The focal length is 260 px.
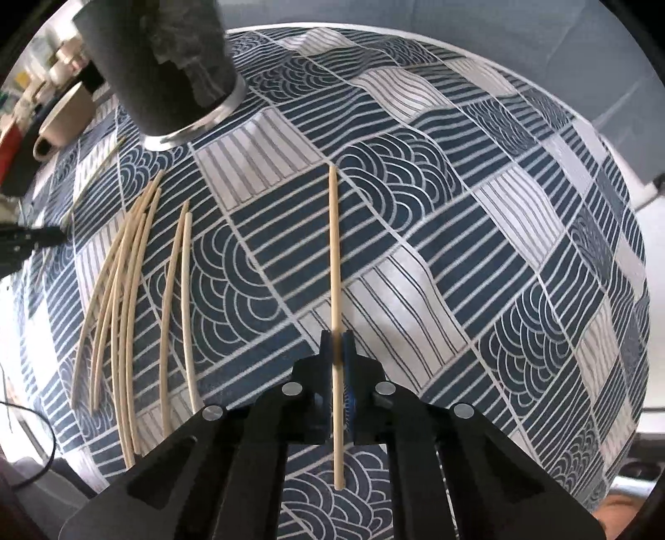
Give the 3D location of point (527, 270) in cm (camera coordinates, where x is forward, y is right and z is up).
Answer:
(14.0, 13.6, 0.5)

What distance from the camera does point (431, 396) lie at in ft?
0.401

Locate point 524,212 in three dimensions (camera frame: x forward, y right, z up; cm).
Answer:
(15.2, 14.8, 5.0)

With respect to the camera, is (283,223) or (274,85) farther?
(274,85)

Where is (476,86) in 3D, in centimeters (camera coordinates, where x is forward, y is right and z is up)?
(19.3, 16.3, 21.4)

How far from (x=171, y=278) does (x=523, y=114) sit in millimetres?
375

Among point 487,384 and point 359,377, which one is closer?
point 359,377

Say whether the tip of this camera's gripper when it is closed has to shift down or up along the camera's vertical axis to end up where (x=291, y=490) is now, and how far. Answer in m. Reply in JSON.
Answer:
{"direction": "down", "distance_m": 0.085}

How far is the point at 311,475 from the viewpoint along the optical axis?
0.361ft

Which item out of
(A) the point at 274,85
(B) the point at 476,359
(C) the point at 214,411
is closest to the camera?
(C) the point at 214,411

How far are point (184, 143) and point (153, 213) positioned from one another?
68 mm

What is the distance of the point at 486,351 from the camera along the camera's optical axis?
12.8 cm

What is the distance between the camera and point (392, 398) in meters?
0.075

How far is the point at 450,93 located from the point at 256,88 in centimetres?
18.7

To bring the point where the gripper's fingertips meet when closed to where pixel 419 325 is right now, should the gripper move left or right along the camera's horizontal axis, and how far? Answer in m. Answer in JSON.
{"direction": "right", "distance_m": 0.046}

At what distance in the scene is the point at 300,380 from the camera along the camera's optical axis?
0.264 feet

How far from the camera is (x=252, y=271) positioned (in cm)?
13.9

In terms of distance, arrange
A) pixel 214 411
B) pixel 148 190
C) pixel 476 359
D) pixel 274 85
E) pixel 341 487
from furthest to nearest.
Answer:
pixel 274 85 → pixel 148 190 → pixel 476 359 → pixel 341 487 → pixel 214 411

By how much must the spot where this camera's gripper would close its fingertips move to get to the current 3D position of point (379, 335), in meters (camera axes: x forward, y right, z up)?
(0.002, 0.024, 0.006)

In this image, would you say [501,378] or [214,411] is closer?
[214,411]

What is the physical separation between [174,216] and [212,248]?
4.3cm

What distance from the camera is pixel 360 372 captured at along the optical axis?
0.285 feet

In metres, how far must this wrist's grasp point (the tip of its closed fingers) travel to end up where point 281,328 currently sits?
0.029

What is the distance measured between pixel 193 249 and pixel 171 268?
1.9cm

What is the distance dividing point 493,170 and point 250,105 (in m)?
0.208

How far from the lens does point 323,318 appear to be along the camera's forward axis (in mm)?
133

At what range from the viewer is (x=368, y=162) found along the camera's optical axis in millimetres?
158
